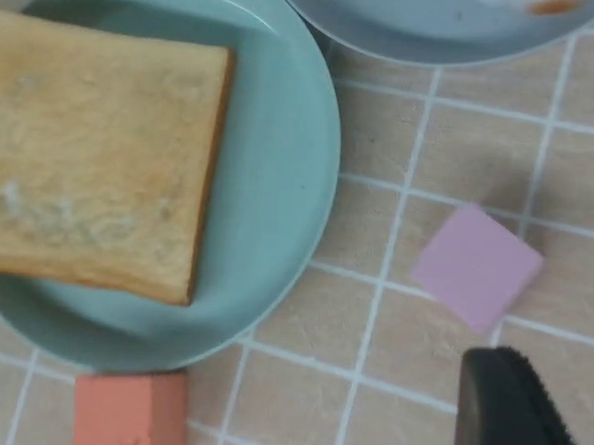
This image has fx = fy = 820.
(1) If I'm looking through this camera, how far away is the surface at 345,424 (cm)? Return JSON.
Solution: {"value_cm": 33.5}
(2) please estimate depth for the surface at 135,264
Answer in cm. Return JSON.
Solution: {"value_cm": 34.9}
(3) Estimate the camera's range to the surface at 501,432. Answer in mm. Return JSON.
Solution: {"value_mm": 92}
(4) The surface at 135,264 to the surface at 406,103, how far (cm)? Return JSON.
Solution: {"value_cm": 13.4}
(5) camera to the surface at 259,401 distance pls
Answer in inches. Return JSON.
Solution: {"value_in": 13.6}
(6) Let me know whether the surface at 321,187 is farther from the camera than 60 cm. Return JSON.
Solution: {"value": false}
